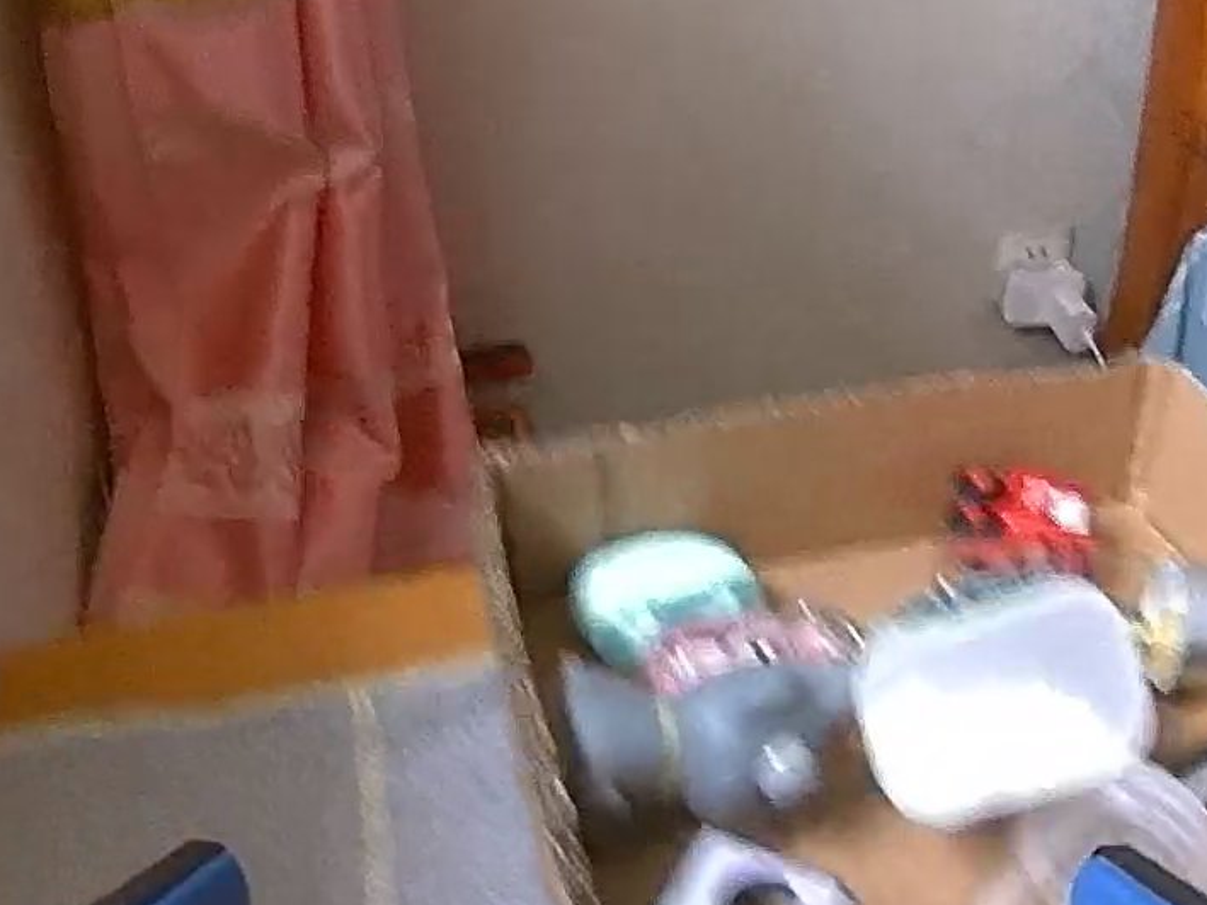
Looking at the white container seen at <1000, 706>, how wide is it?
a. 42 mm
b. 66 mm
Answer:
b
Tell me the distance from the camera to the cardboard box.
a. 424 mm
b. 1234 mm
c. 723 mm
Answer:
a
